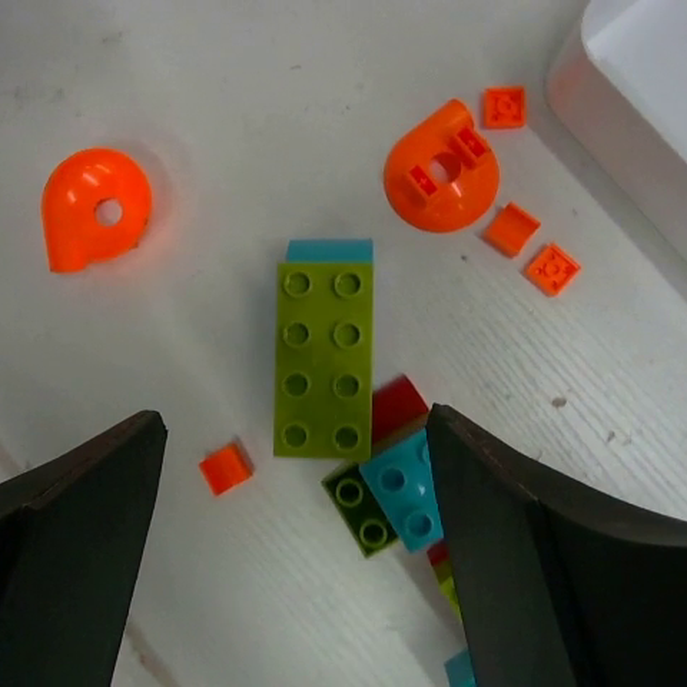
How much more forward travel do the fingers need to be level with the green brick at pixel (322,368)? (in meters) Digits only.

0.03

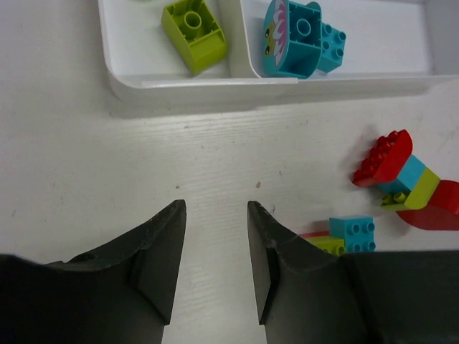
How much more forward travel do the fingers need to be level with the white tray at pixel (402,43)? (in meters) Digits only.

0.23

